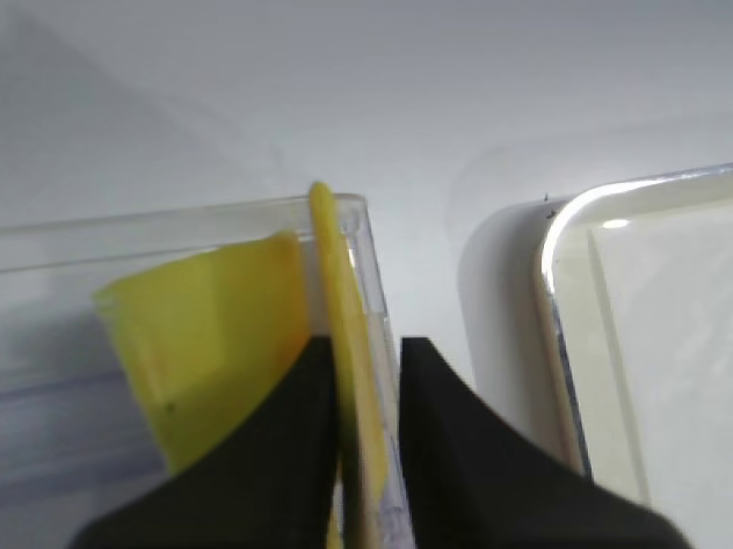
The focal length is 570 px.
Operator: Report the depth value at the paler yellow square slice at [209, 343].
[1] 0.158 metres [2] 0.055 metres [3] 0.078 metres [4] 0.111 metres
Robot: 4
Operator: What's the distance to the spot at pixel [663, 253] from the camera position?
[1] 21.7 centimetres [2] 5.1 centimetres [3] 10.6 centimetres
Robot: 1
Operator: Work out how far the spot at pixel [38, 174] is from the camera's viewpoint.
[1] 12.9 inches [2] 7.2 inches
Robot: 2
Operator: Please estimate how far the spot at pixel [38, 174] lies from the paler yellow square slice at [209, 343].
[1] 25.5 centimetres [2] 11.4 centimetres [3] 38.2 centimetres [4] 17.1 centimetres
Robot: 2
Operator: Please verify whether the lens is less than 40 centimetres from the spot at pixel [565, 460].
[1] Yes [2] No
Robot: 1
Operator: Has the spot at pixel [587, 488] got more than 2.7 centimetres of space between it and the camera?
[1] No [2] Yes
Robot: 2
